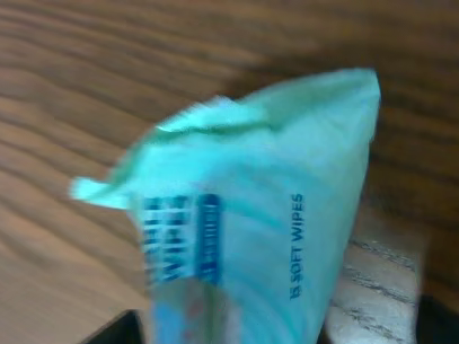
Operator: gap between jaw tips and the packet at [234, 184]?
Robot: 4.3 cm
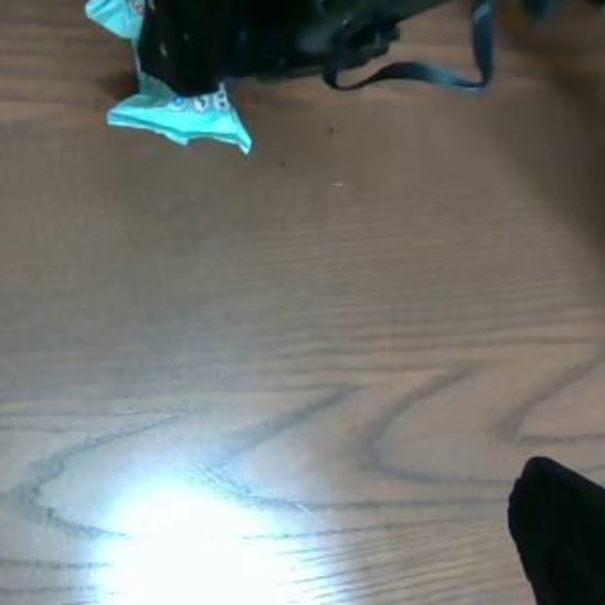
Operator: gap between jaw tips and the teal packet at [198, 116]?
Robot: 25.8 cm
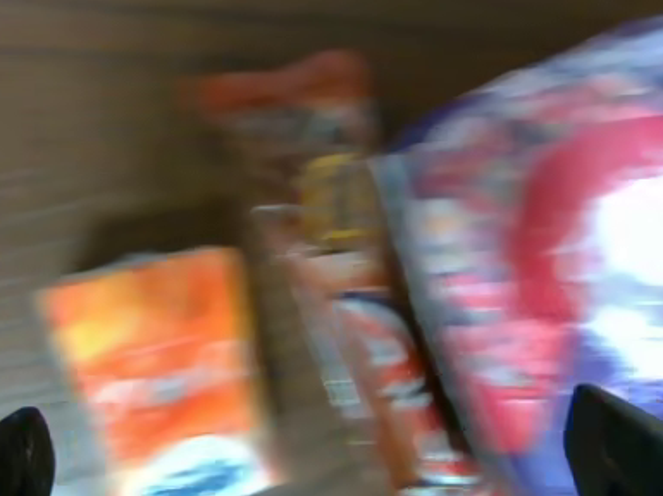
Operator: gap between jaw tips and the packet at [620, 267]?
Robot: 10.2 cm
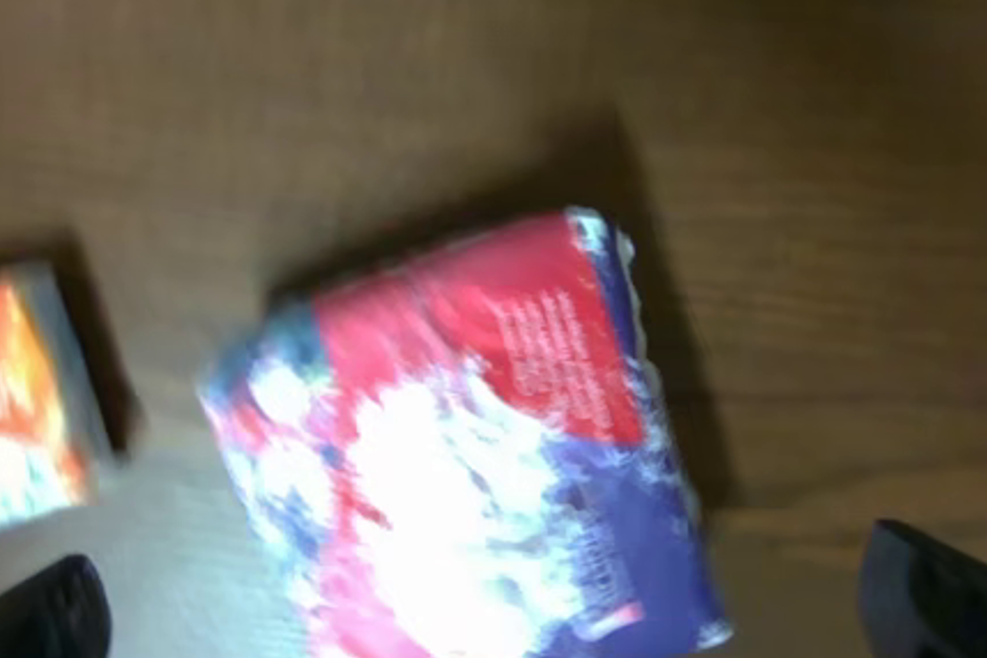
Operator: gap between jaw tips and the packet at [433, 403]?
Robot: 10.5 cm
